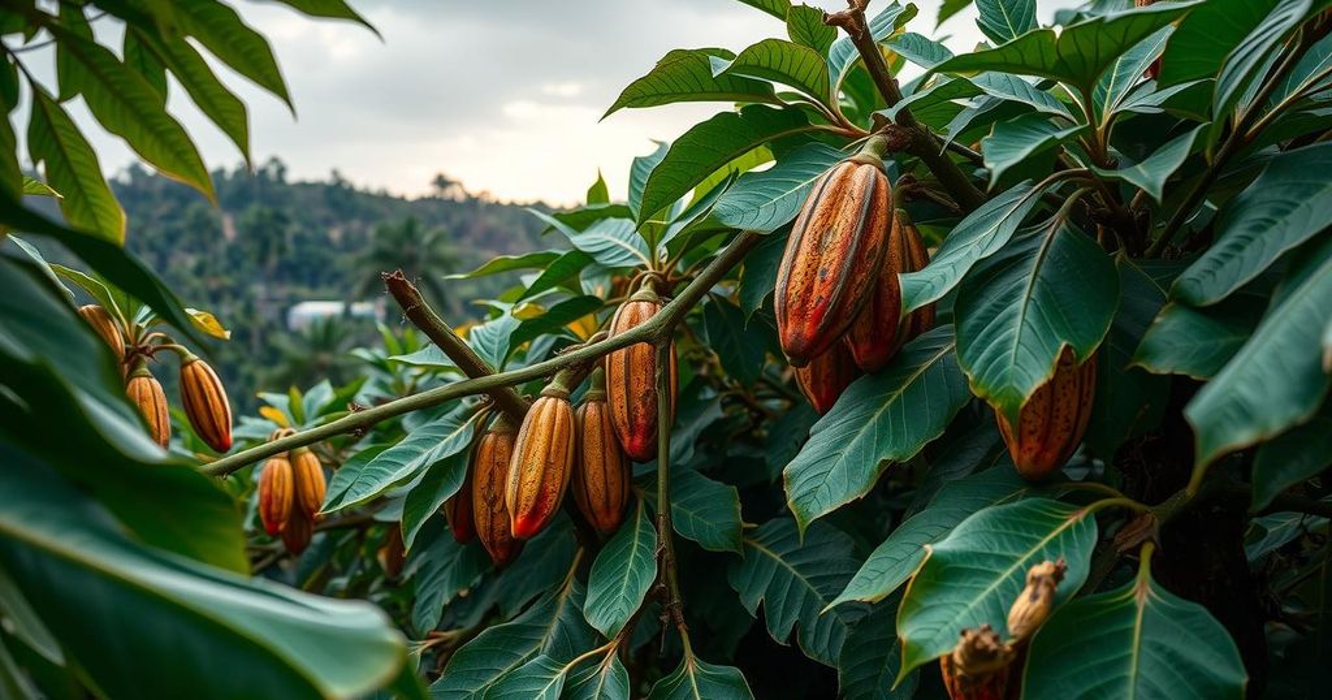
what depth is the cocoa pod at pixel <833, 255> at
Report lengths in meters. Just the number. 1.16
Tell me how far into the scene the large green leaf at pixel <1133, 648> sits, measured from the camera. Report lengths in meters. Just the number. 0.99
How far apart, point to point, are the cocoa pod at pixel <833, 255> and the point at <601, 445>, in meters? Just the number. 0.35
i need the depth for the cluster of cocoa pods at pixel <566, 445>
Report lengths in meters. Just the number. 1.34
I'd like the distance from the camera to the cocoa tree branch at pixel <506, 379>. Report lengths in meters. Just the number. 1.33
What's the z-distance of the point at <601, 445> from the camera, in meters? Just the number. 1.38
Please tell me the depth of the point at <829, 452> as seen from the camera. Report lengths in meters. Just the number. 1.22
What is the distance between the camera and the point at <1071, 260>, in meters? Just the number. 1.14
